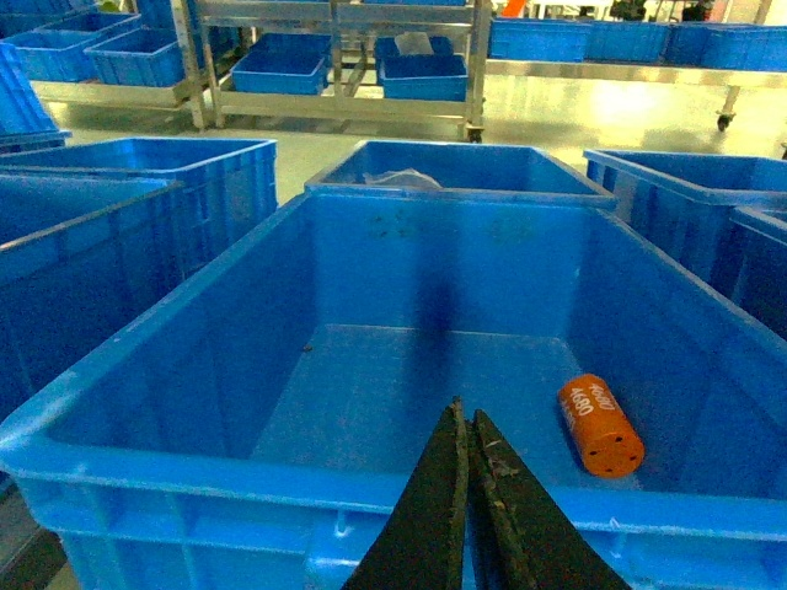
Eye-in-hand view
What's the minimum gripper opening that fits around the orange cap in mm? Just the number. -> 43
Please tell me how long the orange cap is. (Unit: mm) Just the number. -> 82
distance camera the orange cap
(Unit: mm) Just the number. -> 364
